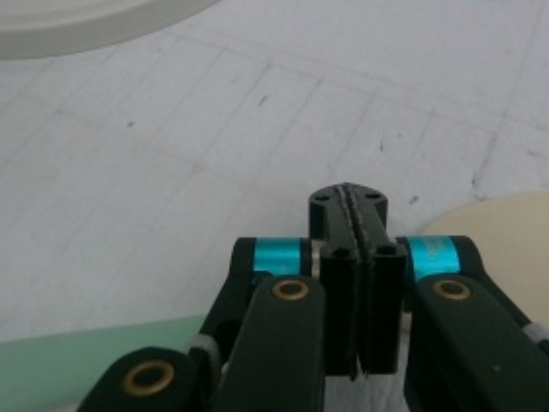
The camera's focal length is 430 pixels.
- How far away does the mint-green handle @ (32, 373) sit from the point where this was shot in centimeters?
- Around 9.5 cm.
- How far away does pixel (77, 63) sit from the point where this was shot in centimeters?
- Around 16.5 cm.
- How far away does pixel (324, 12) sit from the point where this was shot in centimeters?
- Around 16.4 cm.
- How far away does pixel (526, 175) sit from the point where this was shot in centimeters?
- Around 11.9 cm.
